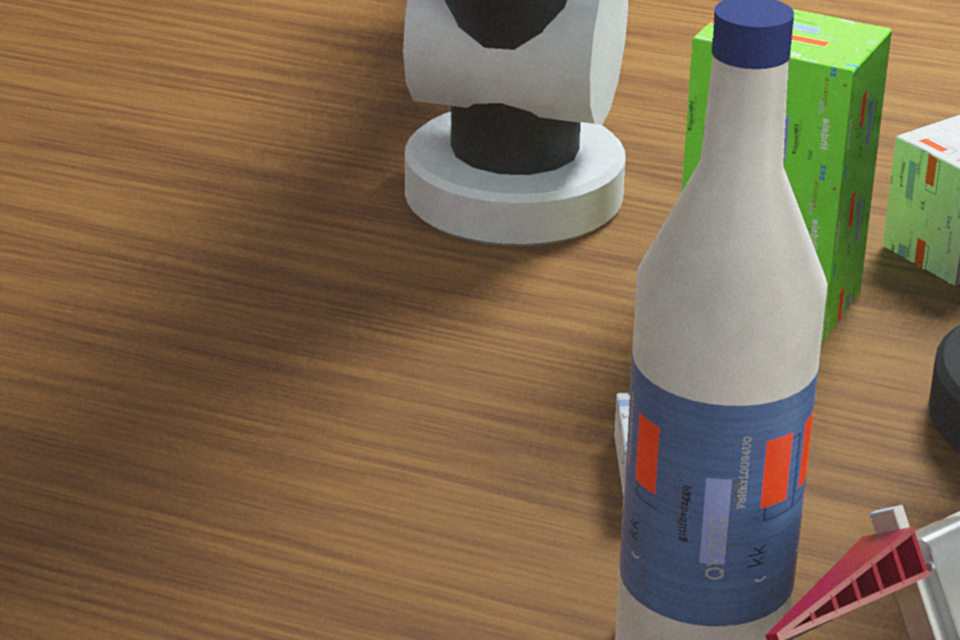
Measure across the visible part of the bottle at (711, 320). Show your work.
Physical size ≈ 7.5 cm
Edges: (634, 316), (822, 327)
Size in pixels = √((822 - 634)² + (327 - 316)²) = 188 px
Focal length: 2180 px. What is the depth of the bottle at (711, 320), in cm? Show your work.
Distance from the camera = focal length · physical size / size in pixels = 2180 · 7.5 / 188 = 87.0 cm
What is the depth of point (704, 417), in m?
0.86
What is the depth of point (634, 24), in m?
1.58
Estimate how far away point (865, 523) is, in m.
1.05
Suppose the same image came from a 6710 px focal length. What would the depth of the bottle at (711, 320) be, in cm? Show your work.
Distance from the camera = focal length · physical size / size in pixels = 6710 · 7.5 / 188 = 267.7 cm
